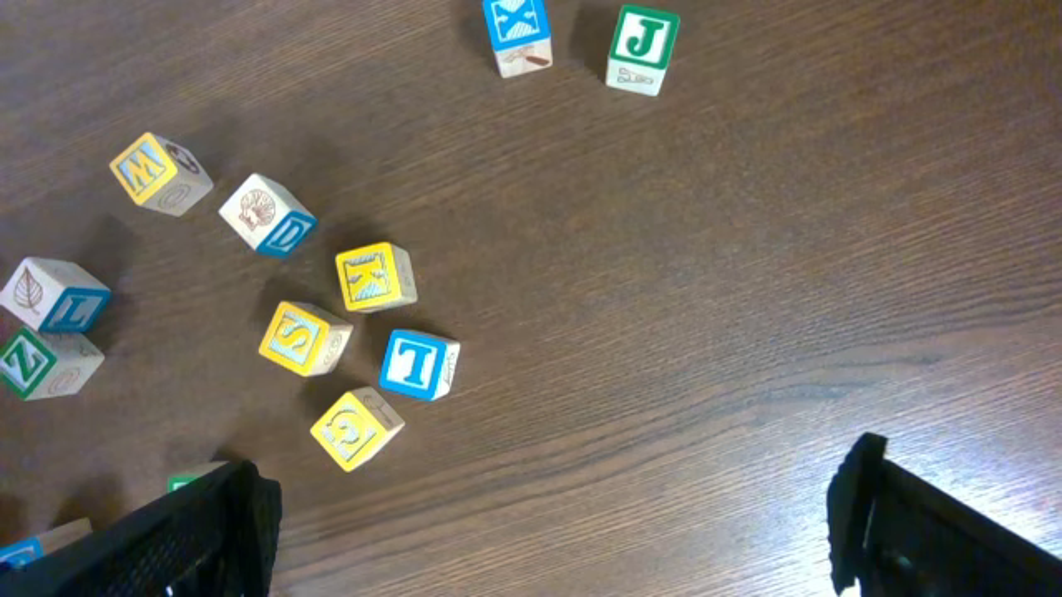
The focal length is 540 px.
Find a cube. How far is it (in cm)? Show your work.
Position in the image: (359, 423)
Opposite edges: (334, 405), (378, 450)
Apparent size = sqrt((378 - 334)^2 + (450 - 405)^2) = 63 px
True size ≈ 3.2 cm
Depth = focal length * true size / apparent size = 540 * 3.2 / 63 = 27.4 cm
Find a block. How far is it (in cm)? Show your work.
Position in the image: (263, 213)
Opposite edges: (244, 240), (290, 195)
Apparent size = sqrt((290 - 244)^2 + (240 - 195)^2) = 64 px
True size ≈ 3.4 cm
Depth = focal length * true size / apparent size = 540 * 3.4 / 64 = 28.7 cm
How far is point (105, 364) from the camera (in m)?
0.321
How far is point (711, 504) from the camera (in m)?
0.284
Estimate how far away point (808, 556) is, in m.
0.278
